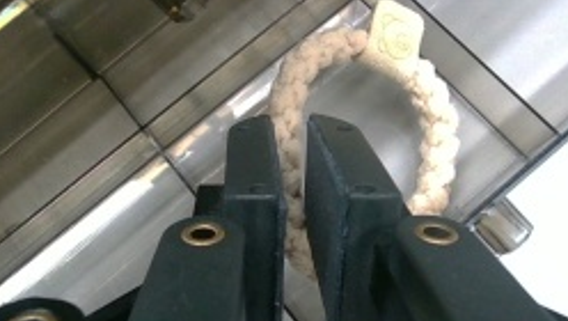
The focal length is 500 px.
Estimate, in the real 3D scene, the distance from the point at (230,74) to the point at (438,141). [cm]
6.4
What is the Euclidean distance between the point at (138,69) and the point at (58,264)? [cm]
6.1
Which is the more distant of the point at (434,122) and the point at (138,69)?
point at (138,69)
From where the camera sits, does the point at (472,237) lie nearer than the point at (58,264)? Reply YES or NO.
YES
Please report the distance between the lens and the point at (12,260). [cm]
13.5
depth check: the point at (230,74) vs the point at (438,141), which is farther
point at (230,74)
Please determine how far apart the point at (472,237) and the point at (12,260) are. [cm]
12.2
